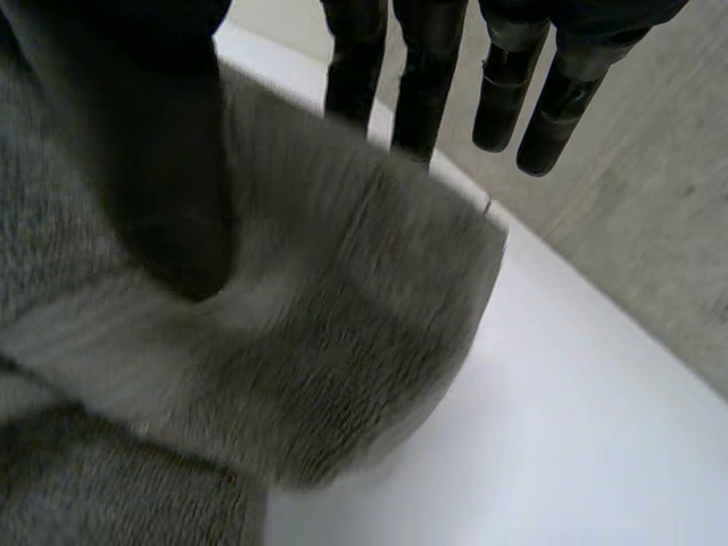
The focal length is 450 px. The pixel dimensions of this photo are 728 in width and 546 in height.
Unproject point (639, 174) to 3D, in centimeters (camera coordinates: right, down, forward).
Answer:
(34.1, -11.5, 54.1)

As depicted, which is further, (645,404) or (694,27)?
(694,27)

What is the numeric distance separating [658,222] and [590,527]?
386mm

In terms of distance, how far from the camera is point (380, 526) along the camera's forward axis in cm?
23.1

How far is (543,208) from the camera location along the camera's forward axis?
0.626 meters

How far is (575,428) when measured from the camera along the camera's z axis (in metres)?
0.348

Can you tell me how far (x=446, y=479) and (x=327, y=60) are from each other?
846 mm

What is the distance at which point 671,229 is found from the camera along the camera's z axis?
51.7 centimetres

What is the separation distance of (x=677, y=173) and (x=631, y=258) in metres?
0.109

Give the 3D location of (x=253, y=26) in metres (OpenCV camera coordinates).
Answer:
(-0.191, -0.433, 0.795)

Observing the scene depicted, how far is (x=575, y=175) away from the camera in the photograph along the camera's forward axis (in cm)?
59.6

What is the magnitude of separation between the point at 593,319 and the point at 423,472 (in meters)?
0.318

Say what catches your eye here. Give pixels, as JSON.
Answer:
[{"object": "towel", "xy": [341, 340]}]

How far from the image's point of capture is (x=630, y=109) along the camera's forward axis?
54.8cm

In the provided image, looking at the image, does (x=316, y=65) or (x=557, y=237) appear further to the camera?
(x=316, y=65)

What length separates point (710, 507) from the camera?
346 mm

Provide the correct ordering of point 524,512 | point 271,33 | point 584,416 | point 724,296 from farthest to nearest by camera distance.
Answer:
point 271,33 → point 724,296 → point 584,416 → point 524,512

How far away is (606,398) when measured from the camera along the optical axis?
1.284 feet
